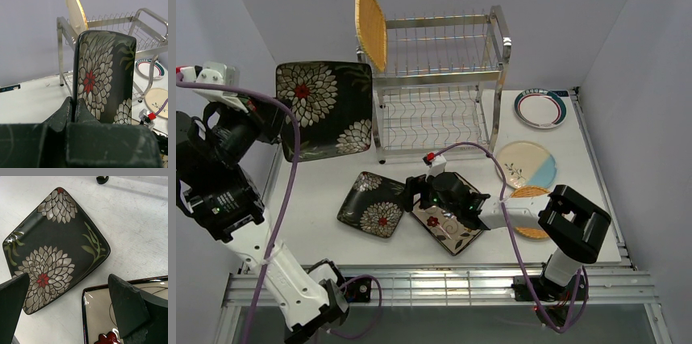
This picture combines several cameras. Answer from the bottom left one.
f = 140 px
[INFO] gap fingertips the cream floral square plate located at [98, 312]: 9.0 cm
